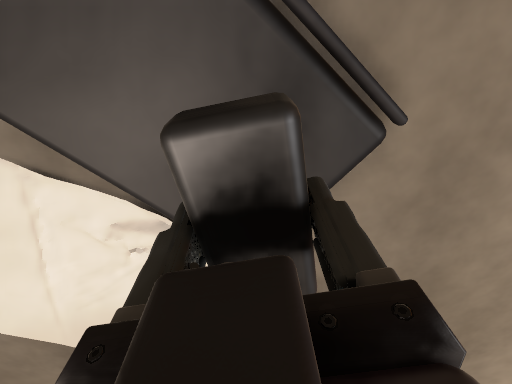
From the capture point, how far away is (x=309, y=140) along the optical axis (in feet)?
0.907

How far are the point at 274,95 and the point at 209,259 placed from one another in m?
0.087

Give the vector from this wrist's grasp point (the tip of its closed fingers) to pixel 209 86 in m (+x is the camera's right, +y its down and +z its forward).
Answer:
(-0.044, -0.112, 0.089)

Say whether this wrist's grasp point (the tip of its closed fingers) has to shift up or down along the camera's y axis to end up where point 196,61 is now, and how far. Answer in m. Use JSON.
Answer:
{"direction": "up", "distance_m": 0.131}

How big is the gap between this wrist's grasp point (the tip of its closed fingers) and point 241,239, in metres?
0.035

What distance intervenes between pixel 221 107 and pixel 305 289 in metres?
0.108

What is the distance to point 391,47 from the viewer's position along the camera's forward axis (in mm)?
265

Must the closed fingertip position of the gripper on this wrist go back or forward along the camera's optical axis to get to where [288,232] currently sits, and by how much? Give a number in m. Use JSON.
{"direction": "back", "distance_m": 0.033}

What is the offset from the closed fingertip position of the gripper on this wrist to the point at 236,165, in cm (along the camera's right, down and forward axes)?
(-0.7, -2.1, -5.2)

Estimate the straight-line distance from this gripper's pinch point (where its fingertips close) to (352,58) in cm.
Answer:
16.6

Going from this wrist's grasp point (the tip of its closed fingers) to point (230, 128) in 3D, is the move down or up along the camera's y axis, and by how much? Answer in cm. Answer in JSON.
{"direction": "up", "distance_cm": 3.4}

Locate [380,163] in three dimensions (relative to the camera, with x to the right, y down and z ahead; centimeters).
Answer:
(16.2, -3.7, 33.1)

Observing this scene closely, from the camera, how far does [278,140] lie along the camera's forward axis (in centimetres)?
10.1

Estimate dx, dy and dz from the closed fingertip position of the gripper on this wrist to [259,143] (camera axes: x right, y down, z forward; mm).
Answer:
(3, -29, -56)

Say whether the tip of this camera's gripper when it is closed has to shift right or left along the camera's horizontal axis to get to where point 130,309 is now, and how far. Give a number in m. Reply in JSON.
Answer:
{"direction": "left", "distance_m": 0.042}

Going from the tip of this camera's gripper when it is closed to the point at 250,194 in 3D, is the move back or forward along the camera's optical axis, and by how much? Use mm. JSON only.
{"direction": "back", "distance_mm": 45}

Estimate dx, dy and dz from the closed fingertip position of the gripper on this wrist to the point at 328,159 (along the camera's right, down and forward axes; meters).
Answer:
(0.083, -0.046, 0.130)

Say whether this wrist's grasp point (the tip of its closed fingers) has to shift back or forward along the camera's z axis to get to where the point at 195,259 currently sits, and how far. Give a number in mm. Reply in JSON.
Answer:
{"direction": "back", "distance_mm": 27}

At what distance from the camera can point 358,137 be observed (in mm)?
276

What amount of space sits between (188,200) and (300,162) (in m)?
0.053
